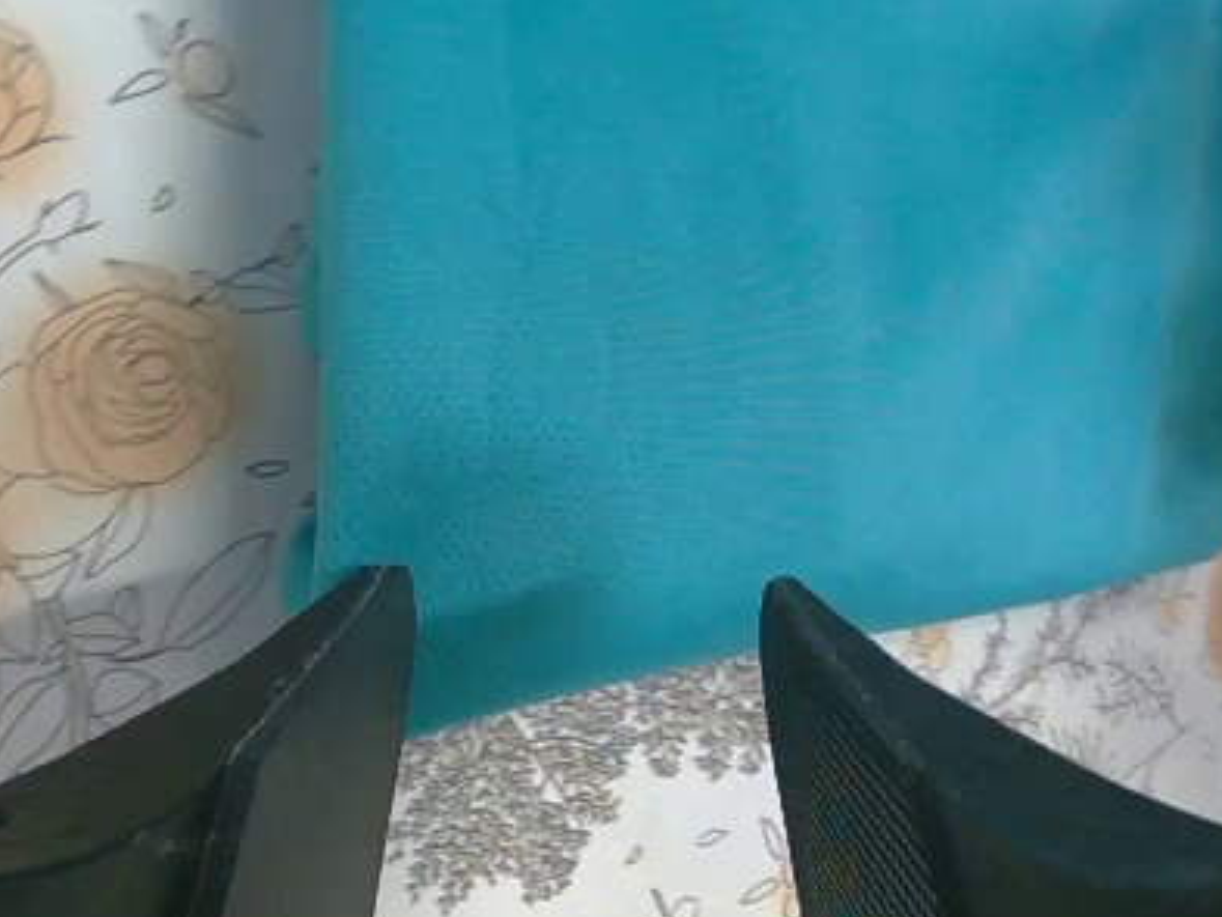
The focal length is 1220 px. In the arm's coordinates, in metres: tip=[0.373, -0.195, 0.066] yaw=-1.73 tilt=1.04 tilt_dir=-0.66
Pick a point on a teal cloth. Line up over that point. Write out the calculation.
Teal cloth: pixel (803, 216)
Where the gripper would land: (483, 583)
Gap right in the picture ≈ 0.061 m
Gap up in the picture ≈ 0.055 m
Picture right, in the arm's axes = (cos(yaw), sin(yaw)) = (cos(-1.73), sin(-1.73)) = (-0.159, -0.987)
Picture up, in the arm's axes = (-sin(yaw), cos(yaw)) = (0.987, -0.159)
Move = gap right · picture right + gap up · picture up = 0.061 · (-0.159, -0.987) + 0.055 · (0.987, -0.159) = (0.045, -0.069) m
Target = tip + move = (0.373, -0.195) + (0.045, -0.069) = (0.418, -0.264) m
Distance to move = √(0.045² + (-0.069)²) = 0.082 m
Lined up before moving (within 0.02 m)? 0.082 ≥ 0.02, so no
